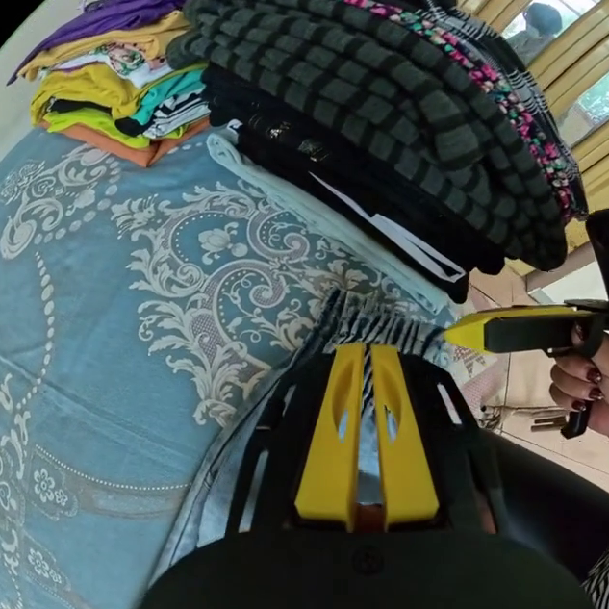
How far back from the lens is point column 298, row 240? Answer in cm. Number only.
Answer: 35.9
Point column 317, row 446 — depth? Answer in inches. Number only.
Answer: 2.8
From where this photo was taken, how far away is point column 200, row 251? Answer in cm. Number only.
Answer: 32.5
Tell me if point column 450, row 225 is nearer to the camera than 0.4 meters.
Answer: Yes
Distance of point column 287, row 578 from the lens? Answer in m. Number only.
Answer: 0.036
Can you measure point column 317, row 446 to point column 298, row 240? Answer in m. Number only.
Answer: 0.313
